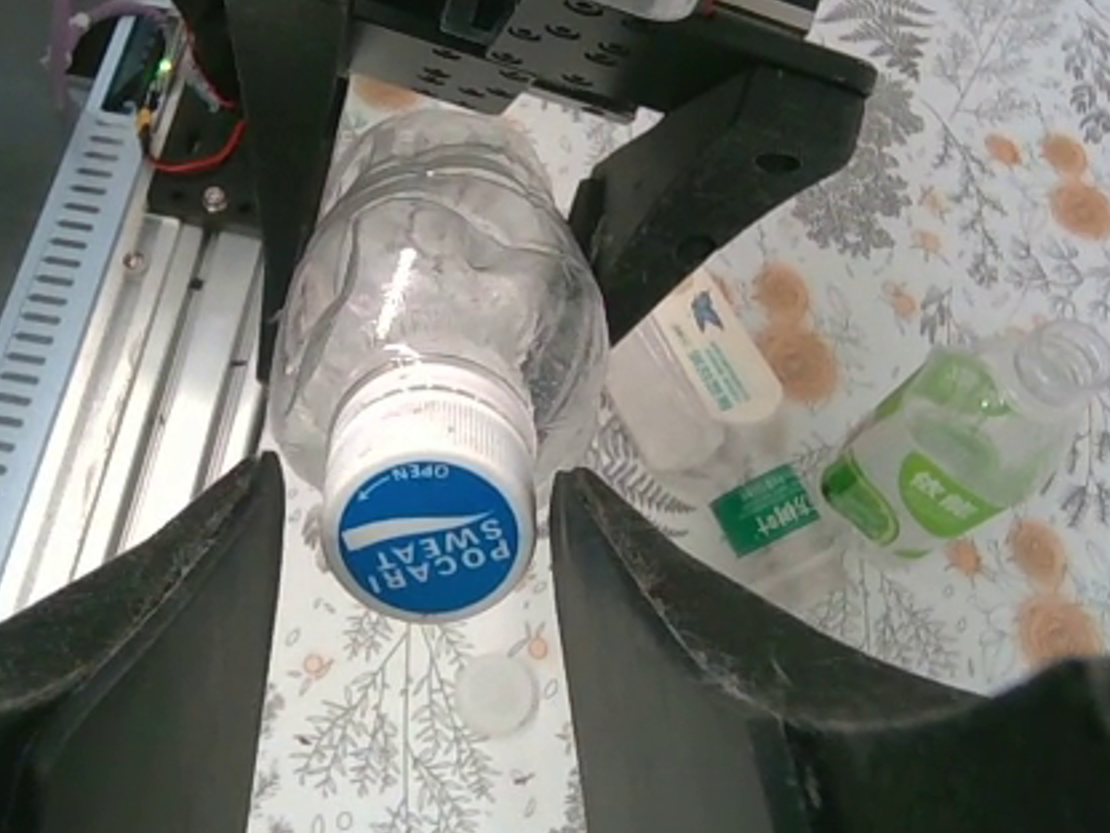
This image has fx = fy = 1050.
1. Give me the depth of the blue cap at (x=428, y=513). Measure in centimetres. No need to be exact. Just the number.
14
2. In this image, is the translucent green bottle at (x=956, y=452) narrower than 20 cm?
Yes
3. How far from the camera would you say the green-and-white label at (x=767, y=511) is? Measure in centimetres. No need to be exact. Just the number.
45
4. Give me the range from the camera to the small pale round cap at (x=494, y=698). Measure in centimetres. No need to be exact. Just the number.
44
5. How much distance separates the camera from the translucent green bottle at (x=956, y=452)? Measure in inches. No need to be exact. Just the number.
16
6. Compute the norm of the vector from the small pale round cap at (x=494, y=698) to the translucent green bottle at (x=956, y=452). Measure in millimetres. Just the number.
208
